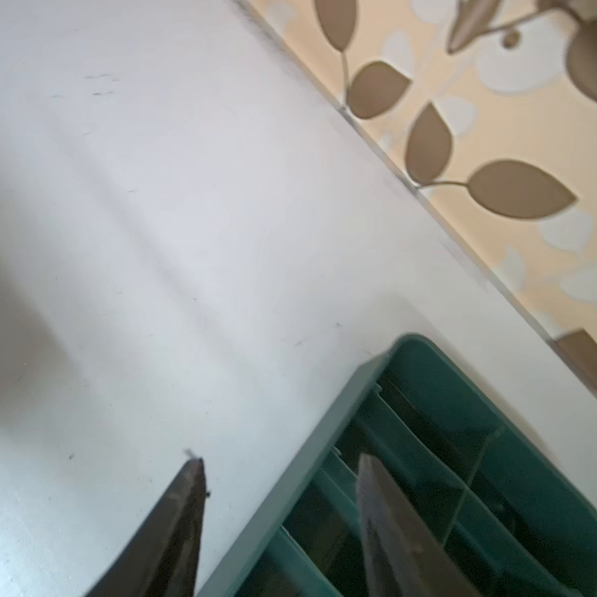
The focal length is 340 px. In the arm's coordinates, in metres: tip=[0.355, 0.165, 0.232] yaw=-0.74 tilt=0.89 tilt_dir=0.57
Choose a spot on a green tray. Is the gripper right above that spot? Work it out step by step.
Green tray: pixel (462, 473)
Spot straight below the gripper: (196, 446)
Gap right in the image ≈ 0.220 m
Gap up in the image ≈ -0.021 m
Image right, in the arm's axes = (cos(yaw), sin(yaw)) = (cos(-0.74), sin(-0.74)) = (0.738, -0.674)
Image up, in the arm's axes = (-sin(yaw), cos(yaw)) = (0.674, 0.738)
Move = gap right × image right + gap up × image up = 0.220 × (0.738, -0.674) + (-0.021) × (0.674, 0.738) = (0.148, -0.164) m
New position = tip + move = (0.355, 0.165) + (0.148, -0.164) = (0.503, 0.001) m
Distance to move = √(0.148² + (-0.164)²) = 0.221 m
Lined up (within 0.02 m)? 0.221 ≥ 0.02, so no
